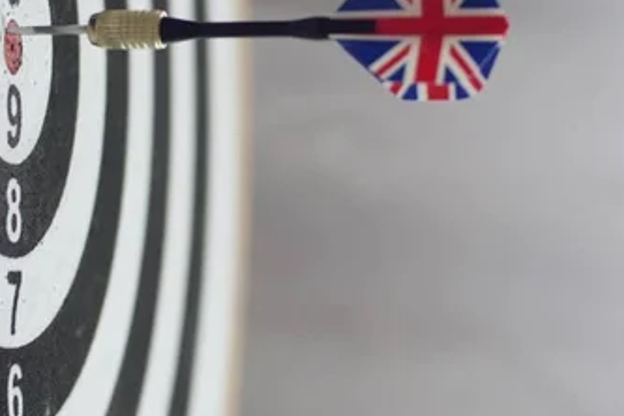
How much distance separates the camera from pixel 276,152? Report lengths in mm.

571 mm

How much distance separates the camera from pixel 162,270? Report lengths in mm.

545 mm

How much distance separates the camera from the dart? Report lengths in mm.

422 mm

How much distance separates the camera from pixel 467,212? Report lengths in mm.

556 mm

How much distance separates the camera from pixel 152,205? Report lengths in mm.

541 mm

